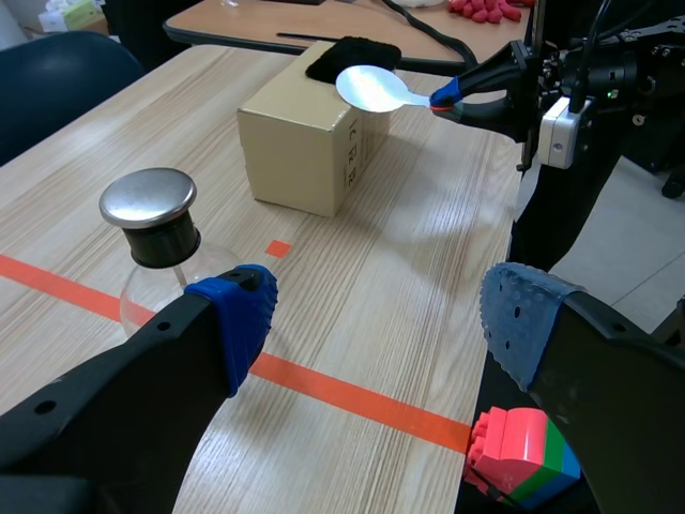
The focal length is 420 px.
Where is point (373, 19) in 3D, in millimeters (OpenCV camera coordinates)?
(52, -463, 786)

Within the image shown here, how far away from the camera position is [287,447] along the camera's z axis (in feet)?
0.921

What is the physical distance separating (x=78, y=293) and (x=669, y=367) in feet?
1.387

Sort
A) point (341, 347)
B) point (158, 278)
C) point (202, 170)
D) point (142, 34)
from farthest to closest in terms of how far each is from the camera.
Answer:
1. point (142, 34)
2. point (202, 170)
3. point (341, 347)
4. point (158, 278)

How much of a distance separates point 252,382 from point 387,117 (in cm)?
35.3

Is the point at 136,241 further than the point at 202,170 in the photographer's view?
No

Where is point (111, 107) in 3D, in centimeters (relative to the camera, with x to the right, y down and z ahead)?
(-33.5, -22.6, 59.7)

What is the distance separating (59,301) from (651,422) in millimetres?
426

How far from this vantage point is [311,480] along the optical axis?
0.267 m

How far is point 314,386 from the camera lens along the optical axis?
0.310m

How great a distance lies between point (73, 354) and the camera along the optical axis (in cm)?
33.3

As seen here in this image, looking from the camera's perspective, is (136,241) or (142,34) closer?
(136,241)

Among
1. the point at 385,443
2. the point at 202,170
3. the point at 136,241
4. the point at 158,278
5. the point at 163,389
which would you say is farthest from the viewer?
the point at 202,170

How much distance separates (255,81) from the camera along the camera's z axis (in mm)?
636

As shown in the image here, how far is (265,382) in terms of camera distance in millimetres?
312

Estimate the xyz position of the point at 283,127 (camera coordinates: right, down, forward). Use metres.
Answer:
(-0.056, -0.124, 0.378)

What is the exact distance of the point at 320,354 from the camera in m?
0.327

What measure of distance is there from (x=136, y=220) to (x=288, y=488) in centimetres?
18.6

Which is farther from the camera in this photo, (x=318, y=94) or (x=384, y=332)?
(x=318, y=94)

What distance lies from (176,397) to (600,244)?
1606 mm

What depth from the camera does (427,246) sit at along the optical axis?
401 mm

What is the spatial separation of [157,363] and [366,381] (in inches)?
9.68

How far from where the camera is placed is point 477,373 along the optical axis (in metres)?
0.314
